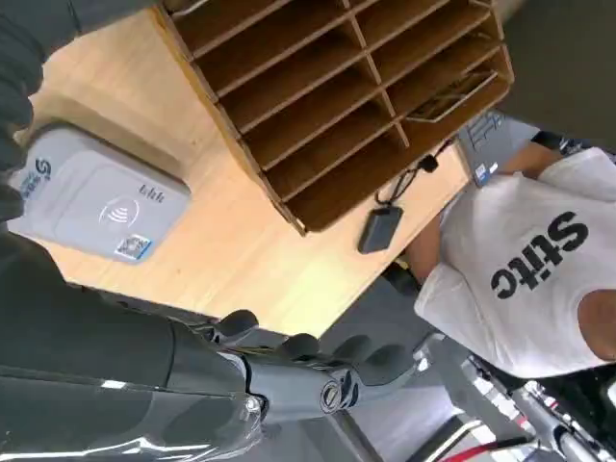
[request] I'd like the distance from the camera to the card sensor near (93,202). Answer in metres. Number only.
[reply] 0.307
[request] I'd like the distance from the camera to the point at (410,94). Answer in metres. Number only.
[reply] 0.307
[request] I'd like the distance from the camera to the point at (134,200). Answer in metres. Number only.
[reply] 0.326
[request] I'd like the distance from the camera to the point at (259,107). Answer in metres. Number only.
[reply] 0.266
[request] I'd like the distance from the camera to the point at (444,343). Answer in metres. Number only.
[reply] 3.505
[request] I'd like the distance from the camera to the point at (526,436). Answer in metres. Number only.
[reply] 3.006
